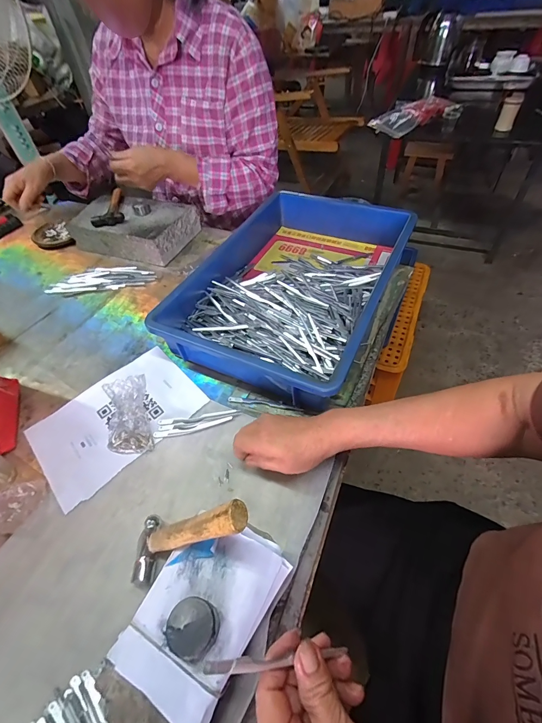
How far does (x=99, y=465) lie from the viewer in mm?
418

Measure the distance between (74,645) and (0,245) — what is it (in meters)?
0.799

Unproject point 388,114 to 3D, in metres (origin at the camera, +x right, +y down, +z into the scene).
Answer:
(0.384, -0.807, 1.107)

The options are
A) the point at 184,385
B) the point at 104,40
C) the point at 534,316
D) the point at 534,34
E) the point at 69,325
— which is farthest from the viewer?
the point at 534,34

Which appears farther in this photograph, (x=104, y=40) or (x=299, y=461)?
(x=104, y=40)

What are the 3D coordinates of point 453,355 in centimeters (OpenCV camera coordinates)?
(60.9, -1.9, 113.6)

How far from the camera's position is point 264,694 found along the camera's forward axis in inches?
8.42

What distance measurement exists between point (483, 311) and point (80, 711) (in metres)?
1.394

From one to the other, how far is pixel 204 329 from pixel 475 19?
5.827ft

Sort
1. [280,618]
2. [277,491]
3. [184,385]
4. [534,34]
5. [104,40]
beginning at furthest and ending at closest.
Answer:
[534,34] → [104,40] → [184,385] → [277,491] → [280,618]

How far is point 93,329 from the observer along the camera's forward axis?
57.7cm

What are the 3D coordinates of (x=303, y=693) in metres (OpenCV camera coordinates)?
(0.021, 0.212, 0.217)

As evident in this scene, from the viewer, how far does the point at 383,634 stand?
370 mm

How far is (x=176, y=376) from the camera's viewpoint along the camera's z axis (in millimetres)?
495

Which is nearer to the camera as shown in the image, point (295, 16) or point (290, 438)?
point (290, 438)

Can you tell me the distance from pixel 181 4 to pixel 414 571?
923 mm

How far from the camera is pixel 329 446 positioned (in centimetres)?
35.0

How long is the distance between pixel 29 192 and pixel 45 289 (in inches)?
10.29

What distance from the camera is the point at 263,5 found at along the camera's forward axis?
162.0cm

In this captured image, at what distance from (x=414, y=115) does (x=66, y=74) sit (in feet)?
4.107

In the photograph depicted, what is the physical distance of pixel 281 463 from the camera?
35.6 centimetres

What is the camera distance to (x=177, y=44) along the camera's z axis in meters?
0.605

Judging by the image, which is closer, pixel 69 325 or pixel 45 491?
pixel 45 491
